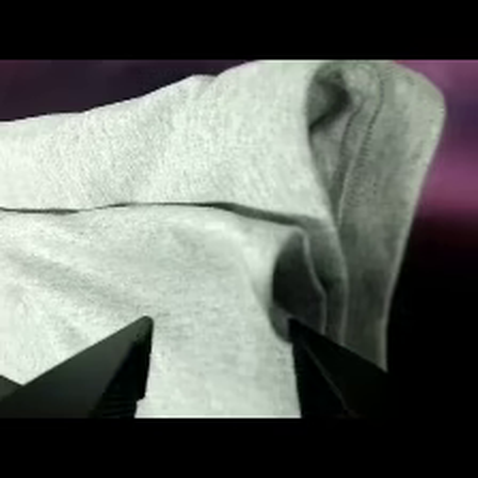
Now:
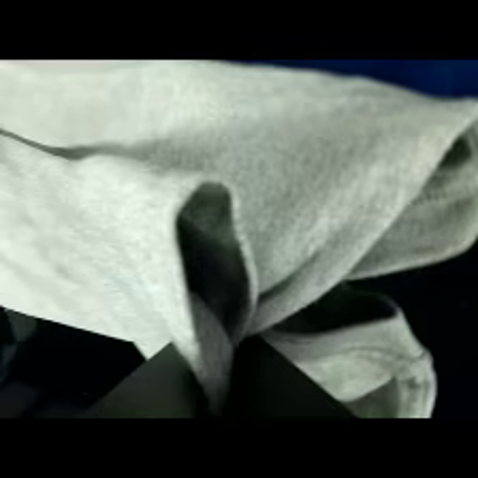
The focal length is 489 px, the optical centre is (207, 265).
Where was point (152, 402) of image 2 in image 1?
on the gripper
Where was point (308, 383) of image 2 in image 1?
on the gripper
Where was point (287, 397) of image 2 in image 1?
on the gripper
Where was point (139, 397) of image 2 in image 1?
on the gripper
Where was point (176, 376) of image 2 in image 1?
on the gripper
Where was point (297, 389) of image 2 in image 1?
on the gripper
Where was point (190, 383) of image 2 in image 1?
on the gripper
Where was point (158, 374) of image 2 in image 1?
on the gripper
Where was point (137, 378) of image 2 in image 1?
on the gripper
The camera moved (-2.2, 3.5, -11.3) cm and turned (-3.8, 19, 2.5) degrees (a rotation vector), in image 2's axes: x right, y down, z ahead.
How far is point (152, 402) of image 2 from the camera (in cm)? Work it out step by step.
In image 1: it moves with the camera, so can't triangulate
Depth by eye ≈ 10.4 cm
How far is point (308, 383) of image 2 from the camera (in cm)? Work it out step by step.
In image 1: it moves with the camera, so can't triangulate
Depth by eye ≈ 11.2 cm
